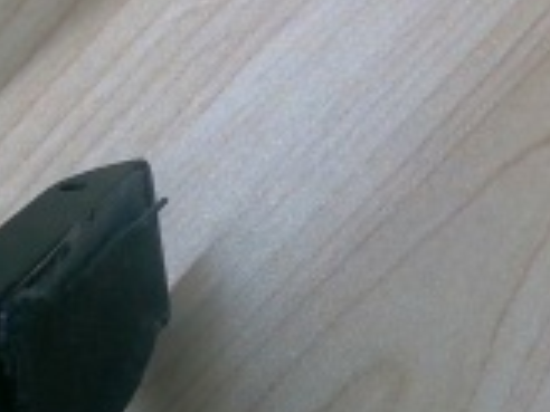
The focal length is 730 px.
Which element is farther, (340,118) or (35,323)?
(340,118)

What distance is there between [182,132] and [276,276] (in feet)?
0.093

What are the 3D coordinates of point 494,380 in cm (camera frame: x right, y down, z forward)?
(2.9, 2.3, 9.3)

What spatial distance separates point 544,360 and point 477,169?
0.030 m

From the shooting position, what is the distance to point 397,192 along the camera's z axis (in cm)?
10.6

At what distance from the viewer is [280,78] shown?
0.118 meters

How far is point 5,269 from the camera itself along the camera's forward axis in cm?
7.0

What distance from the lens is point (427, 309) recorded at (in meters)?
0.098

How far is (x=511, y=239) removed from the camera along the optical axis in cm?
10.0

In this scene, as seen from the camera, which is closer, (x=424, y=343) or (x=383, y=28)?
(x=424, y=343)

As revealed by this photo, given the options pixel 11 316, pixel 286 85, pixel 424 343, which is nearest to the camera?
pixel 11 316

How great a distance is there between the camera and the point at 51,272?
2.83 inches

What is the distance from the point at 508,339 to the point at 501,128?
0.033m

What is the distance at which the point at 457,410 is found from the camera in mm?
92

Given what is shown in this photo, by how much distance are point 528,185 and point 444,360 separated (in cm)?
2.9

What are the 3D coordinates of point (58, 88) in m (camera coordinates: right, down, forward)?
(-0.033, -0.019, 0.123)

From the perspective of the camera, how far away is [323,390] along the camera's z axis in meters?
0.096

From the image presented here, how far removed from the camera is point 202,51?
12.3cm

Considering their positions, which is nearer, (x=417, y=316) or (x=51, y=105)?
(x=417, y=316)

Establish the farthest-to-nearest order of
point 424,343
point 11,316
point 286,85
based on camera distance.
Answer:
point 286,85
point 424,343
point 11,316

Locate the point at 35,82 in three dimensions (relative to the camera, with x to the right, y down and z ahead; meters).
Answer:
(-0.037, -0.020, 0.125)

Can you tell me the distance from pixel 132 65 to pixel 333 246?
1.81 inches
